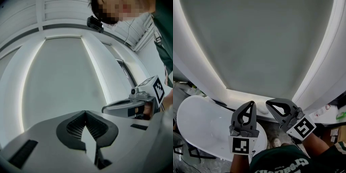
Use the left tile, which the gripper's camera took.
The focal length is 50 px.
Which is further off, the pale lit wall panel at [60, 74] or pixel [80, 63]?
pixel [80, 63]
Give me the depth of pixel [121, 57]. (in metres) A rough figure will do. Number only.
0.93
What distance separates pixel [54, 107] from the camera, in metres? A rough figure will do. Number only.
0.32
is pixel [76, 51] further away than 0.43 m from cam
True or false?
true
What is the distance between the camera and pixel [87, 46], in metres? A rough figure will do. Number only.
0.63
What depth does the camera see pixel [73, 105] at, in metres? A rough figure will do. Number only.
0.35
